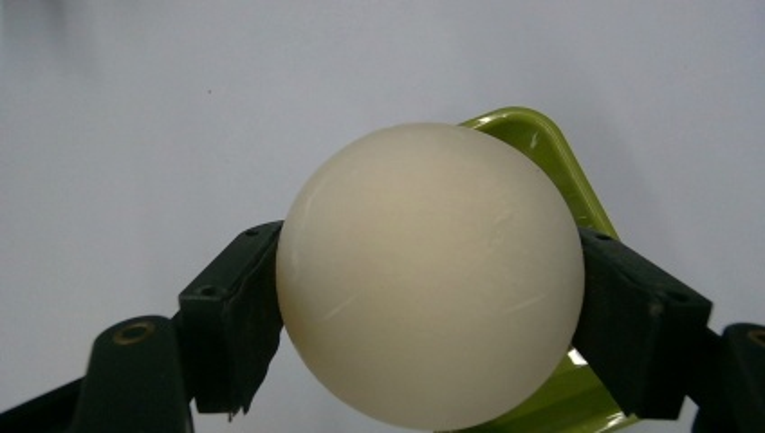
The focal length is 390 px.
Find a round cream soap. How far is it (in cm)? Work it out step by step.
Pixel: (432, 269)
Edges: (276, 276), (583, 276)
Span in the image = 583 - 276 = 307 px
Real span ≈ 6.4 cm
Depth = focal length × real span / span in the image = 390 × 6.4 / 307 = 8.1 cm
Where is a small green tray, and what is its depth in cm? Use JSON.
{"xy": [572, 406], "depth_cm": 14.9}
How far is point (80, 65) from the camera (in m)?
0.24
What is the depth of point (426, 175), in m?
0.08
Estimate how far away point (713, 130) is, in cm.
19.4
